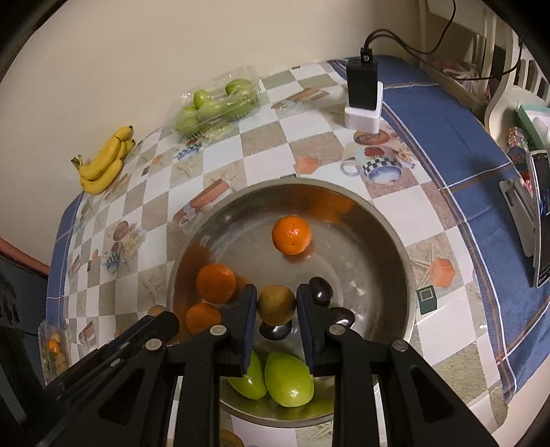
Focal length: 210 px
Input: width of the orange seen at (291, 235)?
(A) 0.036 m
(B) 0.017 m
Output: (A)
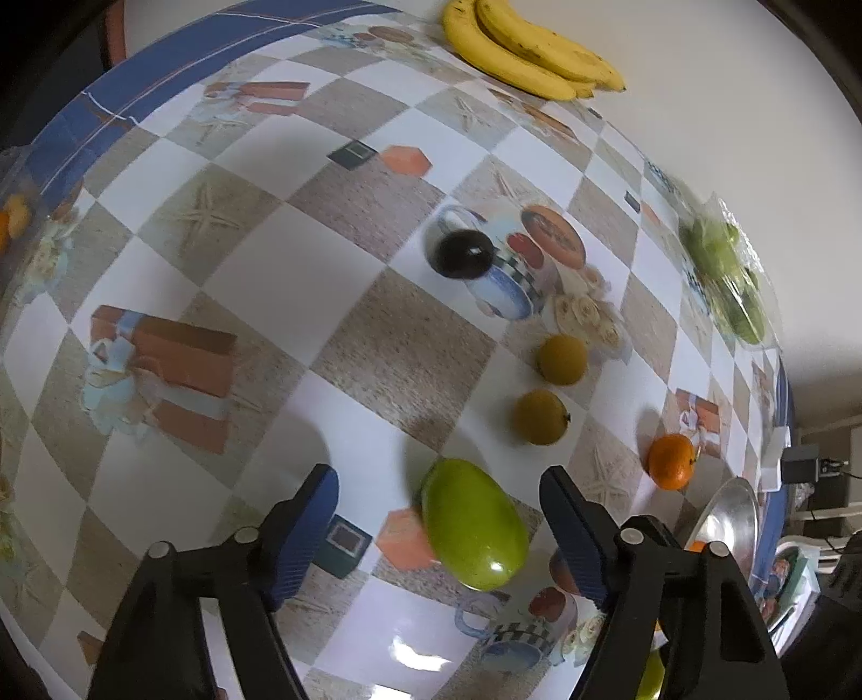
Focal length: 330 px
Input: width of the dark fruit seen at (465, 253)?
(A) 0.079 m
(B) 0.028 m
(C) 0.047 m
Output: (B)
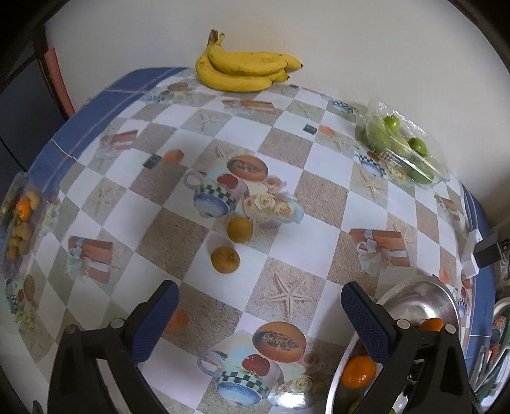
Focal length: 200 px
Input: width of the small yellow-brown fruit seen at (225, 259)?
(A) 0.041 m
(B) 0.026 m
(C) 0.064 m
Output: (B)
